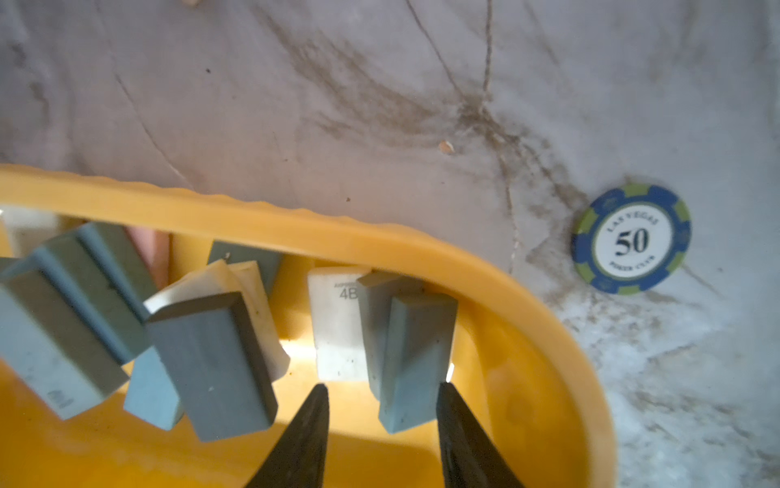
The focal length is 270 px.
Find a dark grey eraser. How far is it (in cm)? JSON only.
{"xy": [201, 332], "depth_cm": 7.9}
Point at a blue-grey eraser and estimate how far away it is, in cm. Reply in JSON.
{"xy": [104, 238], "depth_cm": 9.5}
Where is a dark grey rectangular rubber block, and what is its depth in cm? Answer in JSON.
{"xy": [61, 256], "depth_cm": 8.8}
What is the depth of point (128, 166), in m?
0.113
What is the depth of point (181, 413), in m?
0.131
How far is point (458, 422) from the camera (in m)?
0.075
